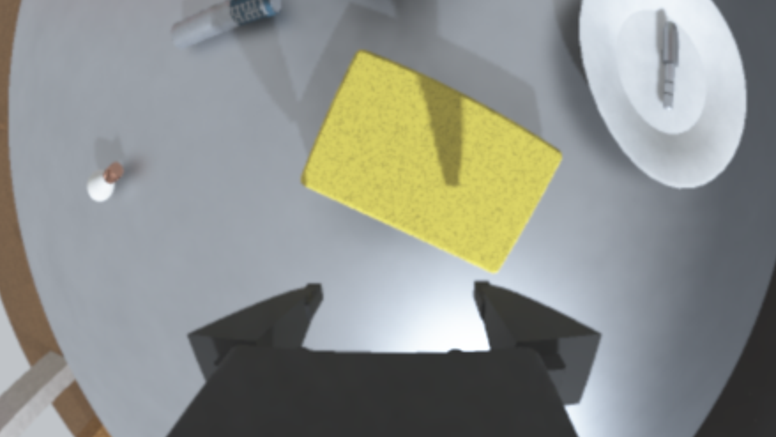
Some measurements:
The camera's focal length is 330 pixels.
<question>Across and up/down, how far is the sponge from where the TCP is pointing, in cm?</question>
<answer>1.3 centimetres to the right and 4.9 centimetres up should do it.</answer>
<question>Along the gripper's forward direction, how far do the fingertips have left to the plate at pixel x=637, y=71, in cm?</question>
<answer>Something like 4.7 centimetres.</answer>
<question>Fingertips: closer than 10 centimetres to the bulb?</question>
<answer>No</answer>
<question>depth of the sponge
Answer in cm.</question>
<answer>I'd say 14.0 centimetres.</answer>
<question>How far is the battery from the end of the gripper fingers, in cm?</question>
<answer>Approximately 16.6 centimetres.</answer>
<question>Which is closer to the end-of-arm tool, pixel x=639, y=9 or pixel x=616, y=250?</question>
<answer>Go with pixel x=616, y=250.</answer>
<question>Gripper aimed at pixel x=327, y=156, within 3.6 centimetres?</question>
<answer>No</answer>
